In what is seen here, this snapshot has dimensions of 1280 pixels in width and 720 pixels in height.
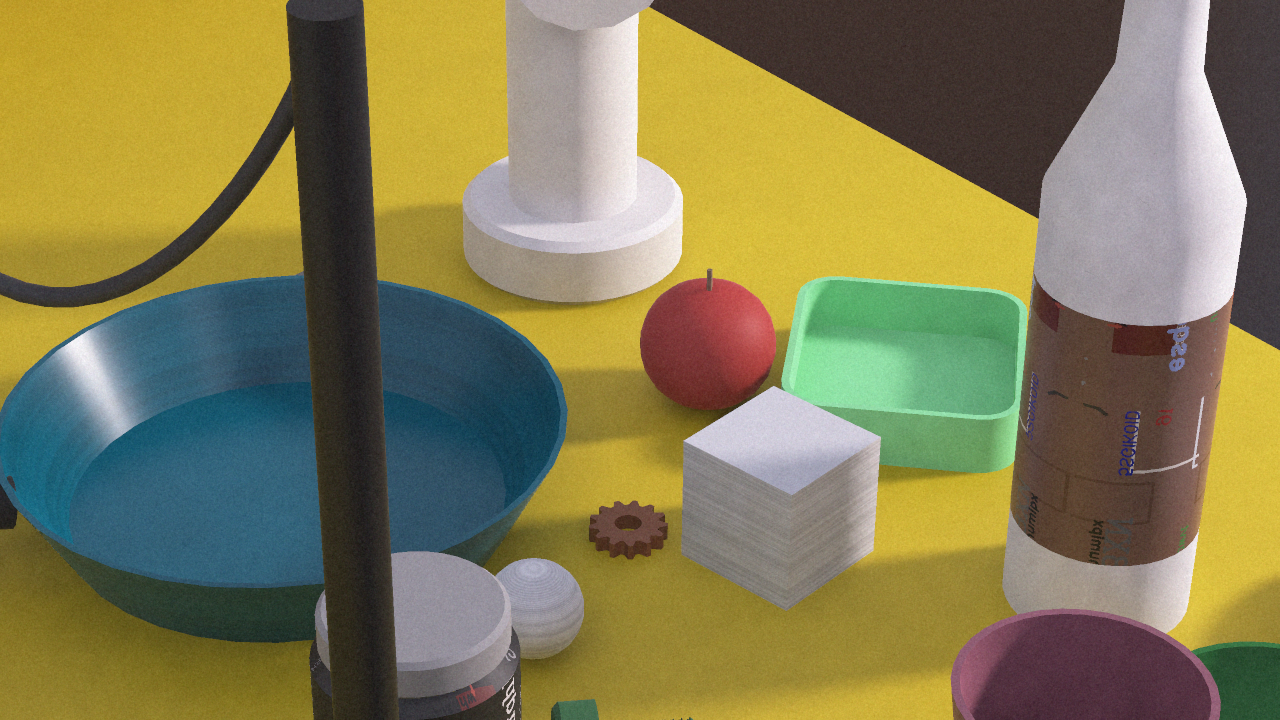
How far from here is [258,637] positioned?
1.058 m

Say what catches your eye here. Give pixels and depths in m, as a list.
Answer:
- ball [542,606]: 1.030 m
- jar [440,643]: 0.873 m

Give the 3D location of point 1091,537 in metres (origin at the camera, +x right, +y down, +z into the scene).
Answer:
(0.176, 0.069, 1.038)

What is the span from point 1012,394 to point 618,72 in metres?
0.239

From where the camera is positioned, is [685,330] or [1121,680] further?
[685,330]

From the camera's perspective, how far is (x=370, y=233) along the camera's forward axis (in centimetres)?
70.3

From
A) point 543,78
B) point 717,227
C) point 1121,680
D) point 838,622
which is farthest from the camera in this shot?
point 717,227

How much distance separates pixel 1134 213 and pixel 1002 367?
10.94 inches

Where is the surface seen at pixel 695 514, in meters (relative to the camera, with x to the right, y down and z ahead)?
(0.023, 0.064, 1.098)

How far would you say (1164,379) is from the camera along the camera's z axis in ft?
3.277

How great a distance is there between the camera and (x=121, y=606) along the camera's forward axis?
107.2 centimetres

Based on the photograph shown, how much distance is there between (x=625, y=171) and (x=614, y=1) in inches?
4.02

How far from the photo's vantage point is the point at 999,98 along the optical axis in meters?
3.373

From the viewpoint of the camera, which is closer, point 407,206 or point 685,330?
point 685,330

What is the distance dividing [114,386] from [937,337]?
38.3 centimetres

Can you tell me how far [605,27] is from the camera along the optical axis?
123.7cm

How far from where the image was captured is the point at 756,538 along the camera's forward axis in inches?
42.43

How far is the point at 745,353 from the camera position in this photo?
1179mm
